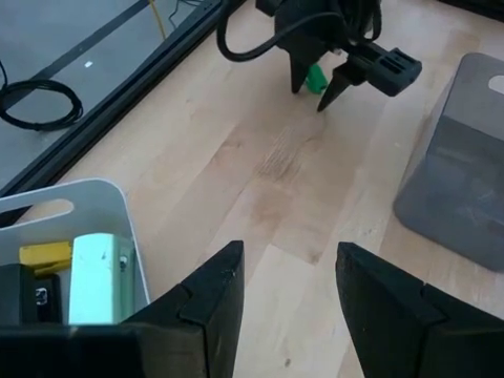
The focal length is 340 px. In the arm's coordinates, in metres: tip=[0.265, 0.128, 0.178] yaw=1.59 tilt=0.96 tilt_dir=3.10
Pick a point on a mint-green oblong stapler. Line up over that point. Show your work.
Mint-green oblong stapler: at (93, 278)
Spot straight below the gripper: (250, 355)
Error right in the image ~ -0.109 m
Error up in the image ~ 0.036 m
Image right, in the arm's axes = (cos(yaw), sin(yaw)) = (cos(1.59), sin(1.59)) = (-0.019, 1.000)
Image up, in the arm's axes = (-sin(yaw), cos(yaw)) = (-1.000, -0.019)
Move = error right * image right + error up * image up = -0.109 * (-0.019, 1.000) + 0.036 * (-1.000, -0.019) = (-0.034, -0.110) m
Target = tip + move = (0.265, 0.128) + (-0.034, -0.110) = (0.231, 0.018) m
Length of the move = sqrt((-0.034)**2 + (-0.110)**2) = 0.115 m
Lined up before moving (within 0.02 m)? 0.115 >= 0.02, so no
